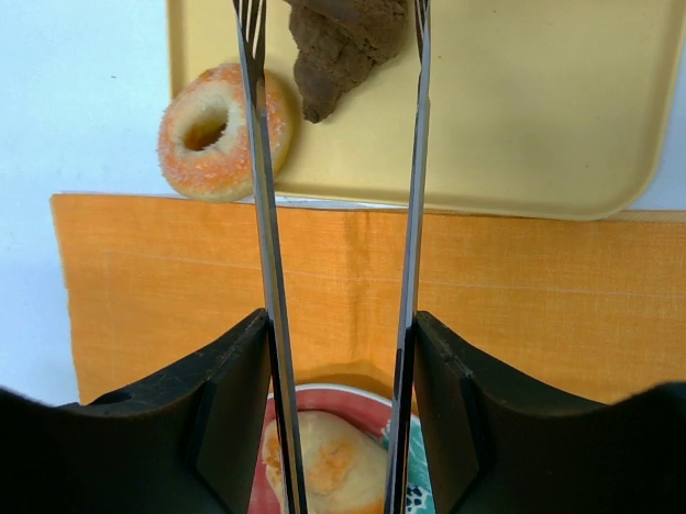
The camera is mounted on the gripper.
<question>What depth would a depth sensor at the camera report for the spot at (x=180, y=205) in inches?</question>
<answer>13.2in</answer>
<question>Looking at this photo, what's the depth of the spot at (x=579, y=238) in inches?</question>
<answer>10.1in</answer>
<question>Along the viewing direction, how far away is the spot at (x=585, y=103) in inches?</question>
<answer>9.5in</answer>
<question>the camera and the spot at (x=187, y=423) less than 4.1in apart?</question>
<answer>Yes</answer>
